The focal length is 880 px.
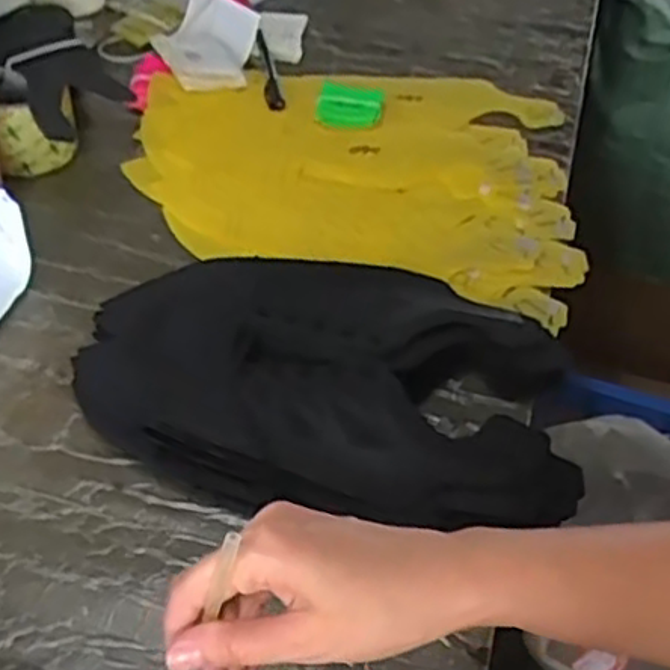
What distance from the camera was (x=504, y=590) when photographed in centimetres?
34.8

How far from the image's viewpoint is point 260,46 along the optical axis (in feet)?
2.993

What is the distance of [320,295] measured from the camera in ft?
2.007

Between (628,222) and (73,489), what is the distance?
1.217 m

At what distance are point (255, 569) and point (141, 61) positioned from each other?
25.36 inches

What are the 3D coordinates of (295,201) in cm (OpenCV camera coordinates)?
(-3.2, -10.2, 73.6)

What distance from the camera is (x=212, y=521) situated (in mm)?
510

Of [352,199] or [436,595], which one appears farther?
[352,199]

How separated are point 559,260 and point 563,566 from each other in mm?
386

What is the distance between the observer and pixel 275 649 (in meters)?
0.338

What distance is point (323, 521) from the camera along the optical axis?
352mm

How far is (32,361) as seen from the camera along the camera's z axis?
1.960 feet

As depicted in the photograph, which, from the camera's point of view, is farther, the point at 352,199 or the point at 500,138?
the point at 500,138

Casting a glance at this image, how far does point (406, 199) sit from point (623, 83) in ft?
2.613

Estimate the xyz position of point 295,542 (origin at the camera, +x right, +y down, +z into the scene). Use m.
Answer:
(-0.016, 0.082, 0.334)

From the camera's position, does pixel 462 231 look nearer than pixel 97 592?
No

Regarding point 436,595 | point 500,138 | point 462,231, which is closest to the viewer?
point 436,595

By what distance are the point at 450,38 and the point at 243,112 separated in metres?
0.276

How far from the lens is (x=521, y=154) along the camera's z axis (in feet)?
2.690

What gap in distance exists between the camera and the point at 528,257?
2.310ft

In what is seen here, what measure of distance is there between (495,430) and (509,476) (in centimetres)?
3.4

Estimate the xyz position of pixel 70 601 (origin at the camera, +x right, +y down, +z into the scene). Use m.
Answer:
(-0.145, 0.145, 0.460)

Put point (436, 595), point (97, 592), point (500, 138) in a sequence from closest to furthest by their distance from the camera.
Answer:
point (436, 595) → point (97, 592) → point (500, 138)
